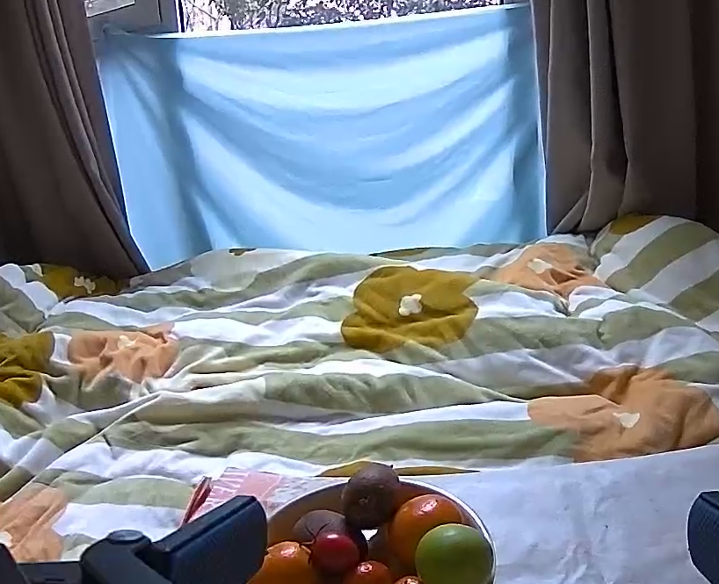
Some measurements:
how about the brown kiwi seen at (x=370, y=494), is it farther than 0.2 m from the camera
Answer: yes
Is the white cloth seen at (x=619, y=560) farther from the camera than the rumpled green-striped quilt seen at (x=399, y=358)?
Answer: no
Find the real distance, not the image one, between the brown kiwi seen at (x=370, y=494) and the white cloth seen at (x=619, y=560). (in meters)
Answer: approx. 0.203 m
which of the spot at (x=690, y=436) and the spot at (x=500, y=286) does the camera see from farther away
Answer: the spot at (x=500, y=286)
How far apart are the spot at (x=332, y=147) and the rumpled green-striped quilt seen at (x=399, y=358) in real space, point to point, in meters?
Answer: approx. 0.785 m
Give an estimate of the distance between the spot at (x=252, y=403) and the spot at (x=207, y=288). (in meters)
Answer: approx. 0.517 m
